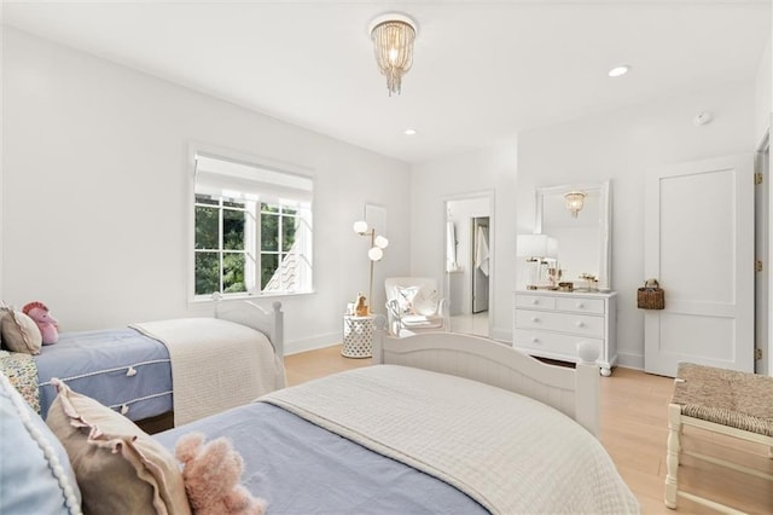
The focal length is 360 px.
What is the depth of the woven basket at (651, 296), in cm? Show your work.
Endpoints: (651, 279), (651, 310)
Real span ≈ 29.2 cm
Apparent span = 310 − 279 = 31 px
Distance from the camera = focal length × real span / apparent span = 360 × 29.2 / 31 = 339.1 cm
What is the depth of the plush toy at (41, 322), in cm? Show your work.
Endpoints: (30, 302), (56, 343)
Real span ≈ 28.3 cm
Apparent span = √((56 − 30)² + (343 − 302)²) = 49 px
Distance from the camera = focal length × real span / apparent span = 360 × 28.3 / 49 = 207.9 cm
